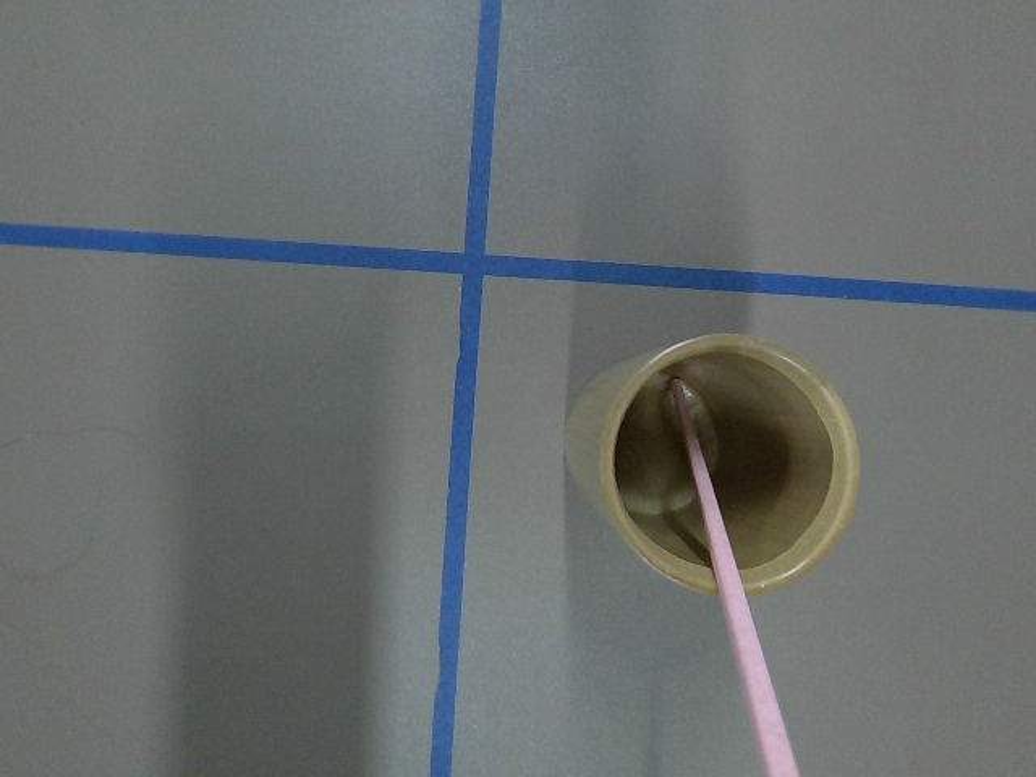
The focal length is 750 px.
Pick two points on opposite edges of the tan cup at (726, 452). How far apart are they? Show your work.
Real size ≈ 8.0 cm
Edge pixels: (625, 540), (818, 372)
Apparent size = √((818 - 625)² + (540 - 372)²) = 256 px
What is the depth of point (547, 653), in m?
0.358
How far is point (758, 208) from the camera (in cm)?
36.3
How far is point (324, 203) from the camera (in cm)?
35.5
